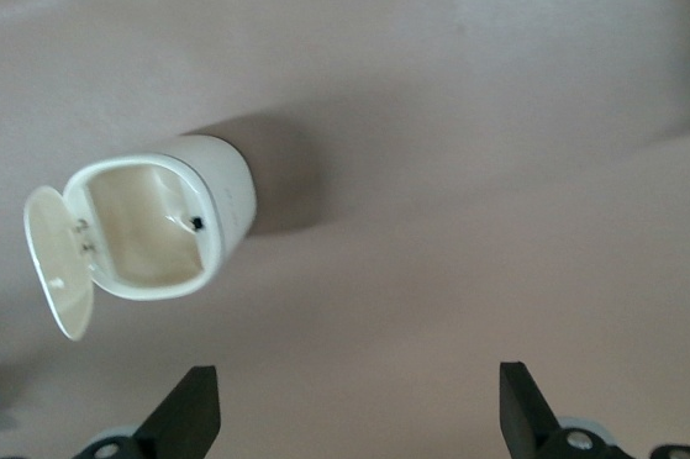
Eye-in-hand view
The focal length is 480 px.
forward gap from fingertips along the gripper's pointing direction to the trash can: 13 in
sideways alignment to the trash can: Left by 10 in
